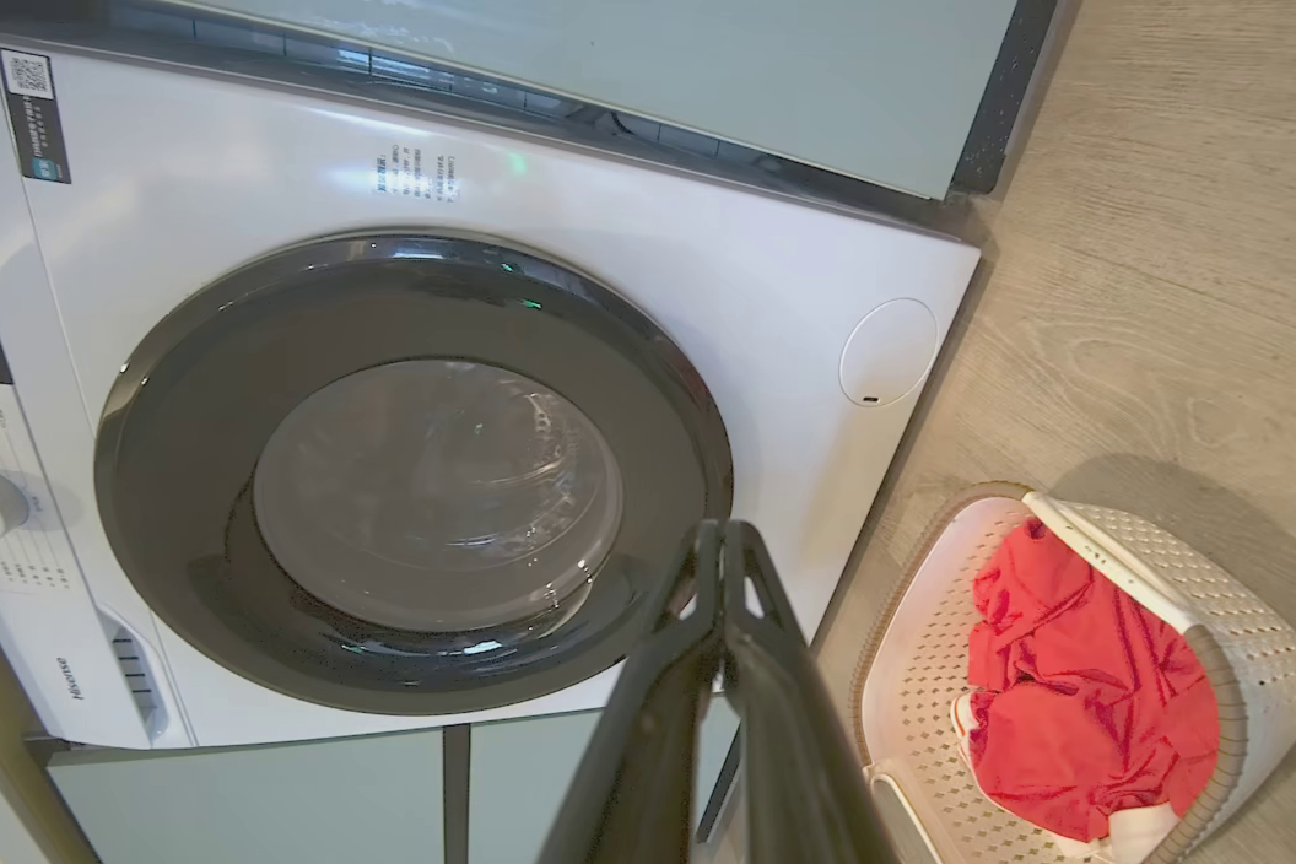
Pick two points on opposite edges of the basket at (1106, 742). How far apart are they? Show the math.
Actual size ≈ 24.9 cm
Endpoints: (881, 617), (1233, 813)
Size in pixels = sqrt((1233 - 881)^2 + (813 - 617)^2) = 403 px
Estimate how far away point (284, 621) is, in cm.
52.8
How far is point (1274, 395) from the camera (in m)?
0.380
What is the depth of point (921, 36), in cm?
47.2
